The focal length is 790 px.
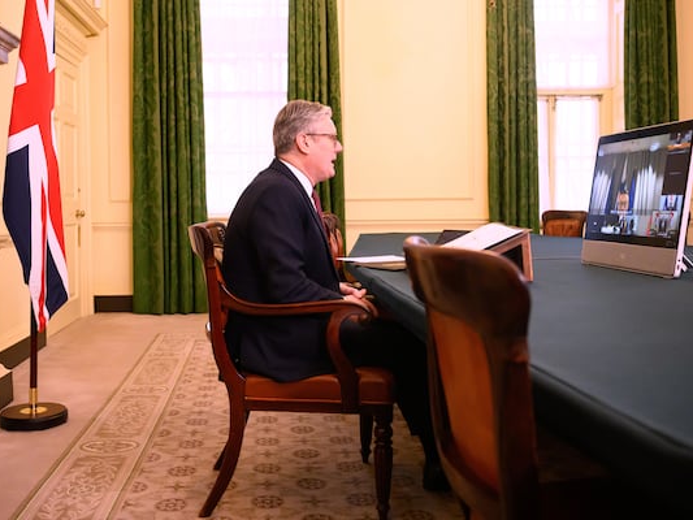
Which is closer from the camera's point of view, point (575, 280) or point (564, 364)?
point (564, 364)

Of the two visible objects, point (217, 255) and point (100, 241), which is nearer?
point (217, 255)

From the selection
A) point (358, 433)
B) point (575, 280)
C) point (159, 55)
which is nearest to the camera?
point (575, 280)

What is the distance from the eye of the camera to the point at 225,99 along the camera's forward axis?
7.71m

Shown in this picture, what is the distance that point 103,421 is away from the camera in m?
3.76

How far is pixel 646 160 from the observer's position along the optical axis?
91.7 inches

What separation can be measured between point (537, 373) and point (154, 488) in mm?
2152

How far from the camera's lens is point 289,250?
2.54m

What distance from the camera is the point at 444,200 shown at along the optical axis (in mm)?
7789

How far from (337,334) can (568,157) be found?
6.12 m

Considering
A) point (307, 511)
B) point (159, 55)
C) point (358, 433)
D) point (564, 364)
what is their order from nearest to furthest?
point (564, 364) < point (307, 511) < point (358, 433) < point (159, 55)

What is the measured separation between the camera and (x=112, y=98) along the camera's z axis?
296 inches

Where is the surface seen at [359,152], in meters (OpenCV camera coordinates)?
(0.13, -1.05, 7.72)

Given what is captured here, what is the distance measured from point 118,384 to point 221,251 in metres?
1.97

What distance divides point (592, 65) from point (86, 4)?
16.1 ft

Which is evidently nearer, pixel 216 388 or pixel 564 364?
pixel 564 364

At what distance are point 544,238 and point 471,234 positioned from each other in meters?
2.14

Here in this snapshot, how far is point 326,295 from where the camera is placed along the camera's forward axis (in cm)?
256

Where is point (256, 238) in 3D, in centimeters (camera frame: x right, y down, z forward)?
(-29, -7, 255)

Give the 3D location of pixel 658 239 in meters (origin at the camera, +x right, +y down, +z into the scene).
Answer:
(0.88, -0.06, 2.21)

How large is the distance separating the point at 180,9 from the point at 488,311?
22.9ft

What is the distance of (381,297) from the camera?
89.9 inches

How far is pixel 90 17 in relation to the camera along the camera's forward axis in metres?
6.96
